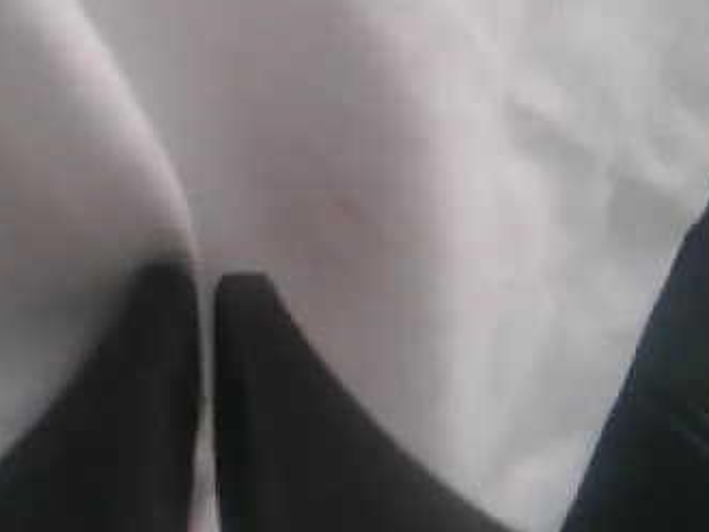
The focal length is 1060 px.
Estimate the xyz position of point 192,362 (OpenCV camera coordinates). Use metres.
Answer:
(-0.017, 0.010, 0.110)

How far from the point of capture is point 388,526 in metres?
0.070

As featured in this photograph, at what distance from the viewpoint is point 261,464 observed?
0.081 metres

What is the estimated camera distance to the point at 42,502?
0.076 meters

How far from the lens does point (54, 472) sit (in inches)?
3.17

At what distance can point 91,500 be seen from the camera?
0.249 feet

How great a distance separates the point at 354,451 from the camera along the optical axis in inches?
3.22

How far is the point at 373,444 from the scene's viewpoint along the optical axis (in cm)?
8.4

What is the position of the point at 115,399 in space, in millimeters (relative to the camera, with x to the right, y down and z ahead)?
(-21, 12, 92)

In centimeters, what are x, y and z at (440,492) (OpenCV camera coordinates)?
(0.6, 1.5, 7.5)

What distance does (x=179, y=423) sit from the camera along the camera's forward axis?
0.102 metres

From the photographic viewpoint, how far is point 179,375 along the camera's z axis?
0.102m
